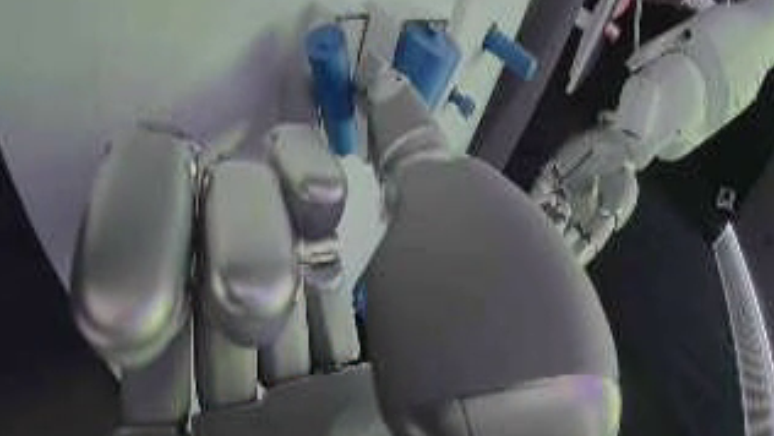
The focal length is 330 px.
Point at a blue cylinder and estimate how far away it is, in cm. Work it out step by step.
Pixel: (427, 55)
Opposite edges: (397, 47), (451, 75)
Span in pixels = sqrt((451 - 397)^2 + (75 - 47)^2) = 61 px
Actual span ≈ 2.8 cm
Depth = focal length * actual span / span in pixels = 330 * 2.8 / 61 = 15.1 cm
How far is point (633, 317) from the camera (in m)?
1.02
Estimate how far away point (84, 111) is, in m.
0.08
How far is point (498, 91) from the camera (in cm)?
37.4
